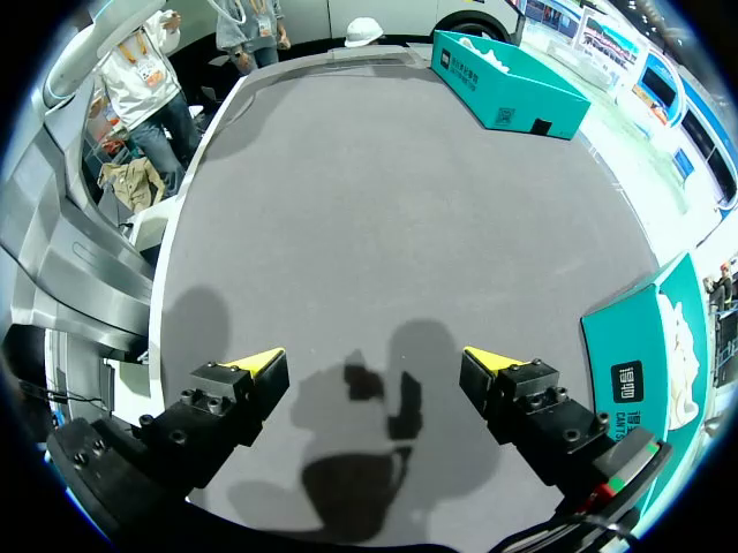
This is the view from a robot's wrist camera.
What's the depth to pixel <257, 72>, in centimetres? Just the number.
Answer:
63.4
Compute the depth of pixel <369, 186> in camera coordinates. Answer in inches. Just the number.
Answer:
13.5
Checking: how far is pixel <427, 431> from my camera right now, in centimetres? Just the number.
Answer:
21.1
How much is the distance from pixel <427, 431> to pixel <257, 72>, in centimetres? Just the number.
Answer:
112.5
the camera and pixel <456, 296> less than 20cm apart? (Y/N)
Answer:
N.
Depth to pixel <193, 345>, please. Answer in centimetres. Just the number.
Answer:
25.1
